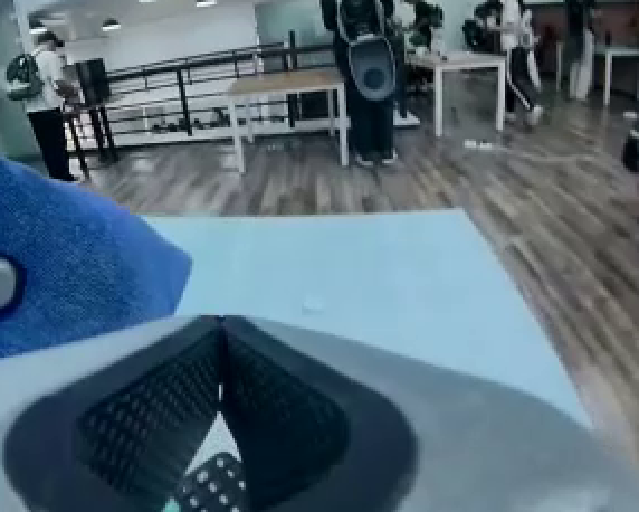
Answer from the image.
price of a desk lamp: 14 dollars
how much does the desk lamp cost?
the desk lamp costs 14 dollars.

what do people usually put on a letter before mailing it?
a postage stamp

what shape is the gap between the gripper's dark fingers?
a pointed triangle

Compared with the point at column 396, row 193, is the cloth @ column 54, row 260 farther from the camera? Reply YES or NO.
NO.

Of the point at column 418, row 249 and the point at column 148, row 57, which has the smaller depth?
The point at column 418, row 249.

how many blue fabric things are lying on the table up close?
one

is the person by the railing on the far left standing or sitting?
they're standing.

